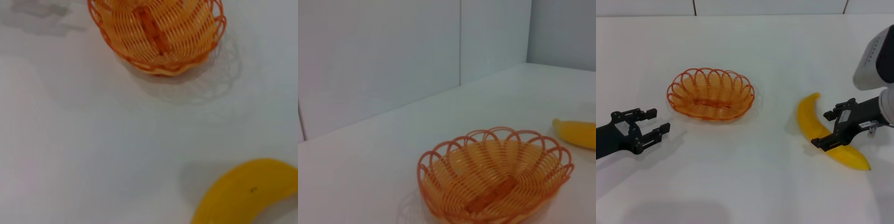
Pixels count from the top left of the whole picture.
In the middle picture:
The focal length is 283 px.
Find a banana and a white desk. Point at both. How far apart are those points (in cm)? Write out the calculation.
Banana: pixel (575, 133), depth ~ 40.5 cm
White desk: pixel (367, 177), depth ~ 35.2 cm
Gap in the image plane ~ 28.6 cm
Depth gap = 40.5 - 35.2 = 5.3 cm
Distance = sqrt(gap in the image plane**2 + depth gap**2) = sqrt(28.6**2 + 5.3**2) = 29.1 cm
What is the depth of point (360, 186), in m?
0.334
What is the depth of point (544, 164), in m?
0.328
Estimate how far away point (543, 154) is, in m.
0.333
